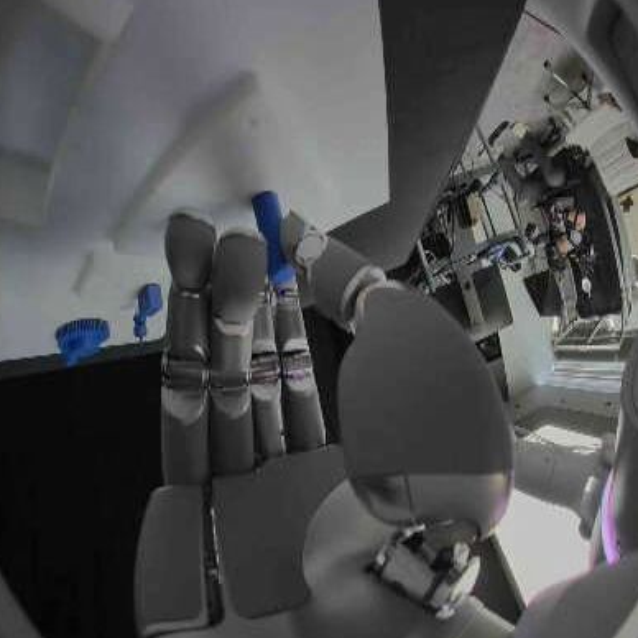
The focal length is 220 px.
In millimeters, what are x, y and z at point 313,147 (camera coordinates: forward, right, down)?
(106, -3, -74)

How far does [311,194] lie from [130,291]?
160 millimetres

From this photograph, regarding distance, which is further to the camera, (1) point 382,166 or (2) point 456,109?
(1) point 382,166

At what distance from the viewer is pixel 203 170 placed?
0.285 ft

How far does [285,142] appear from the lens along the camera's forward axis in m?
0.095

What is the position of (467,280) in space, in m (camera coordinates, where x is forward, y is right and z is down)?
(0.971, 0.759, -0.159)

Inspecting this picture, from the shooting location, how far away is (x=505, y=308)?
955 mm

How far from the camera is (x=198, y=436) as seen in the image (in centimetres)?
7.2

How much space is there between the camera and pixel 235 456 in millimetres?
80

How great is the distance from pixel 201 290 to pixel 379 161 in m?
0.132

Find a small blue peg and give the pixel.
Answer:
(272, 237)

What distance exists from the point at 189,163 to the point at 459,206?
55.89 inches

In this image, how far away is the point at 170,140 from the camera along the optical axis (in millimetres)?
66

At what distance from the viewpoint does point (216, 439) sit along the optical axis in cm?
7.8

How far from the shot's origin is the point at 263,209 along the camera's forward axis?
116 mm

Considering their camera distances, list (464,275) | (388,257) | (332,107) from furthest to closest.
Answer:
(464,275) > (388,257) > (332,107)
